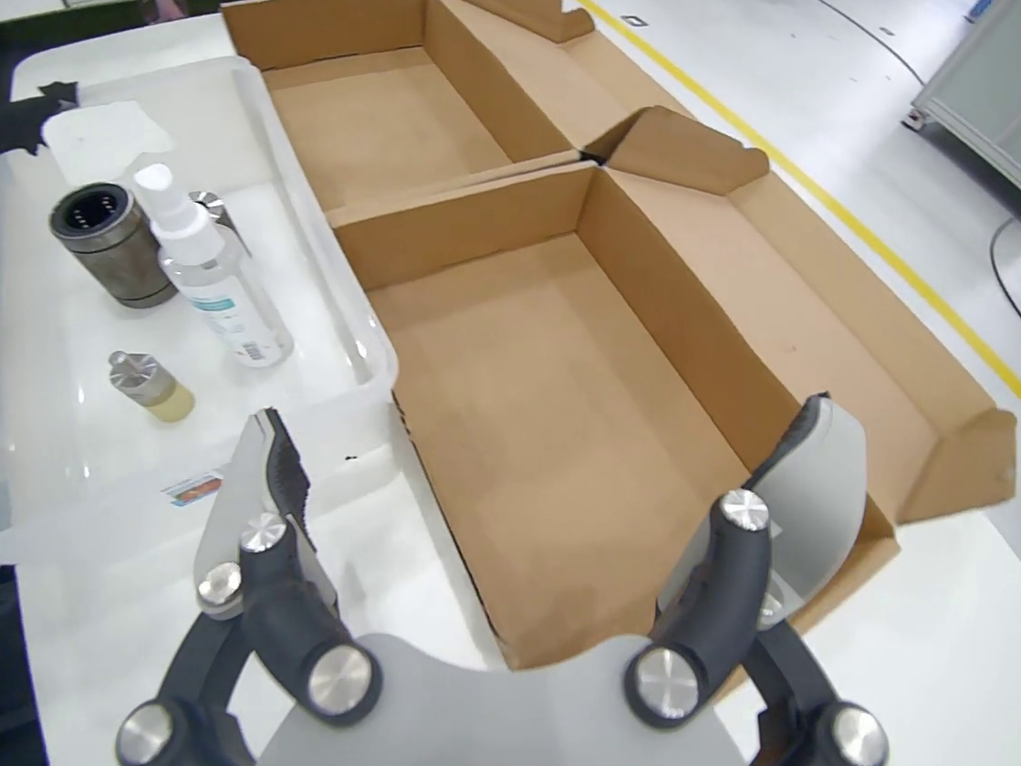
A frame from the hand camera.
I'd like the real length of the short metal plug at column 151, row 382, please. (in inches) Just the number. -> 2.2
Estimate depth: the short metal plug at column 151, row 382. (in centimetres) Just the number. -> 24.5
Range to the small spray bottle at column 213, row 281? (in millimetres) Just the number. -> 225
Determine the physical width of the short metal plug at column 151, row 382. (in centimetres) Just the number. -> 2.6
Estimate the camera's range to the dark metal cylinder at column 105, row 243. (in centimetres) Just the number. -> 25.9
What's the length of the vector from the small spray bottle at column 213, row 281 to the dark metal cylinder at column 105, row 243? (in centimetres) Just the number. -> 11.0
